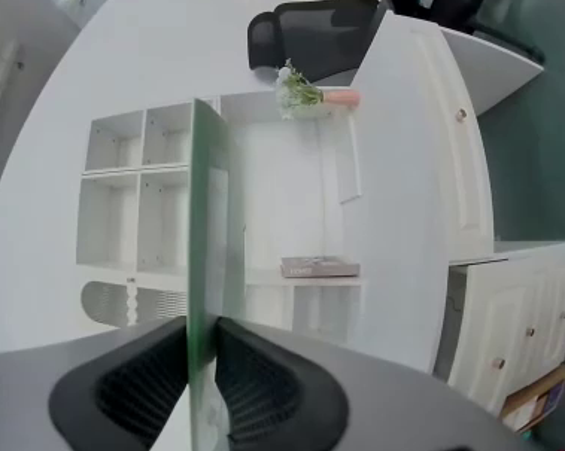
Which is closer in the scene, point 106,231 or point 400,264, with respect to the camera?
point 400,264

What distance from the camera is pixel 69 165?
905 millimetres

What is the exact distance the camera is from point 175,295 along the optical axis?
72.0 centimetres

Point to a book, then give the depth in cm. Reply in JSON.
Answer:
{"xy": [318, 270], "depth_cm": 82.3}

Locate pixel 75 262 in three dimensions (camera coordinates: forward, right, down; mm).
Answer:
(676, -847, 176)

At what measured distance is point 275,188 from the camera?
101.8 cm

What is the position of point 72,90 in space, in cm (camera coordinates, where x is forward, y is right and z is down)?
(94.4, -138.2, -97.0)

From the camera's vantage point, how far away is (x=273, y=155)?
3.371ft

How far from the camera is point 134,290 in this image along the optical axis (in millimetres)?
696

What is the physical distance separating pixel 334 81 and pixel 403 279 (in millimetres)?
836

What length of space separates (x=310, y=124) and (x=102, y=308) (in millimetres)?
1253

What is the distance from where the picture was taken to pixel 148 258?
810mm

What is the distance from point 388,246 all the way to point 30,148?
214.9 cm

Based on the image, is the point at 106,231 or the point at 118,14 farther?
the point at 118,14

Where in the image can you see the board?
(207,225)

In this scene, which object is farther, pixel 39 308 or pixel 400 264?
pixel 39 308

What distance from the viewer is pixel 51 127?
0.91 meters

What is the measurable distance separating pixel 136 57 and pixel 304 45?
102.5 centimetres

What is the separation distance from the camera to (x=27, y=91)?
6.408 ft
